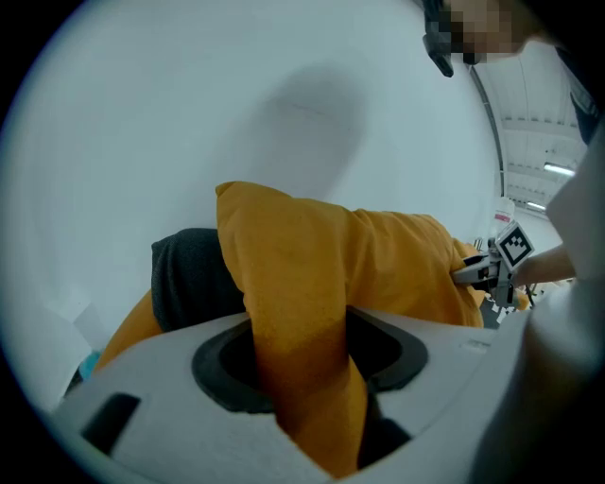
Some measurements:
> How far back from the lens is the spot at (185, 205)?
approximately 21.8 centimetres
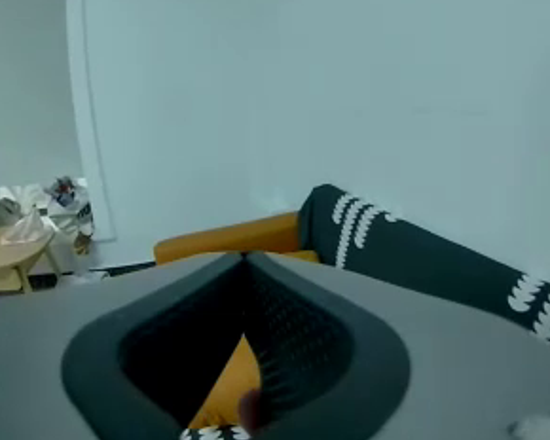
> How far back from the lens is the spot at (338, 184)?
approximately 102.8 centimetres
